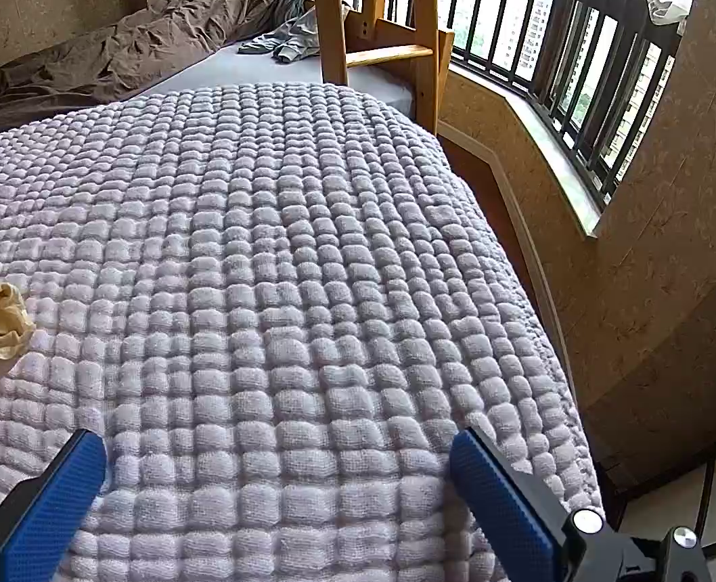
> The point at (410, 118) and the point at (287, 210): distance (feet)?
4
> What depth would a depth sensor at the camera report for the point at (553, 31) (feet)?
5
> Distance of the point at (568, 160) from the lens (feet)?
5
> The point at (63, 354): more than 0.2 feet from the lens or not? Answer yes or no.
yes
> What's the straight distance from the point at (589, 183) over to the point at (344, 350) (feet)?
5
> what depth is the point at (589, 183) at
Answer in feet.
4
